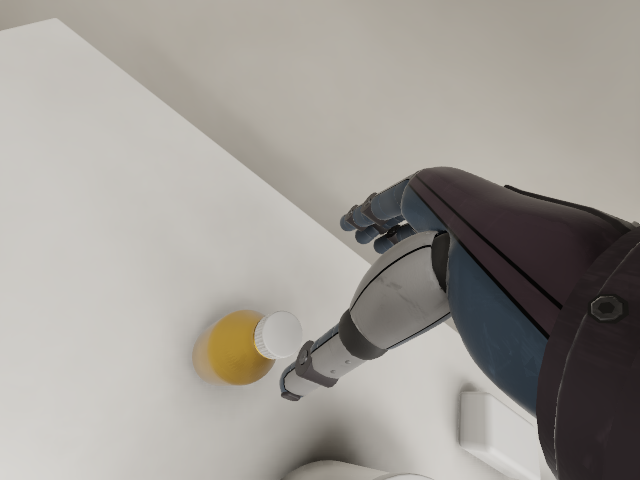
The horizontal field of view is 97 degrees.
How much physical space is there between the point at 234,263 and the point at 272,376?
0.501ft

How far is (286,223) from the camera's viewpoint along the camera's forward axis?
1.498 ft

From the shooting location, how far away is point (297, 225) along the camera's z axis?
0.468 meters

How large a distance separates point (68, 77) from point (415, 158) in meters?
0.552

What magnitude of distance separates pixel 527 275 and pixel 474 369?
2.112 feet

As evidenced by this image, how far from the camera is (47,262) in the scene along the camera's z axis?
277mm

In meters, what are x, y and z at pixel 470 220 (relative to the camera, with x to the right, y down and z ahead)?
(0.036, -0.005, 0.068)

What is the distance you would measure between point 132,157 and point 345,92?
36.7 centimetres

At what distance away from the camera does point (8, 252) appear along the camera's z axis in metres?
0.264

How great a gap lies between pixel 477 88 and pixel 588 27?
0.428ft

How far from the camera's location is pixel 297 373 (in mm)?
110

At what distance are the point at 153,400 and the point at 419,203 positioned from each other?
1.054 ft

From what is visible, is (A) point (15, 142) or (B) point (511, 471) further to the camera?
(B) point (511, 471)

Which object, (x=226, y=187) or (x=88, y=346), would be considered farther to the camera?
(x=226, y=187)

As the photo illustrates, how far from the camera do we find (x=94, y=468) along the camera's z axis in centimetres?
24.1

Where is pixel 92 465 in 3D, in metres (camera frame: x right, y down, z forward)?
(-0.195, 0.193, 0.241)

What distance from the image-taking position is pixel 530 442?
482 mm

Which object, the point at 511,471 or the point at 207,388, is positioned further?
the point at 511,471

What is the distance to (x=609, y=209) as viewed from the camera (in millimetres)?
505

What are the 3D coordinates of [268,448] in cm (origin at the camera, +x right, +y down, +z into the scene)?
(-5.8, 23.5, 31.7)

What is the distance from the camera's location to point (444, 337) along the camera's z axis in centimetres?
56.1

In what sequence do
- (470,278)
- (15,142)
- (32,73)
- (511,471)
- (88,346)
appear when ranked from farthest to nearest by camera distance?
(511,471), (32,73), (15,142), (88,346), (470,278)

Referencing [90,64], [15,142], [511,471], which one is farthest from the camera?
[511,471]
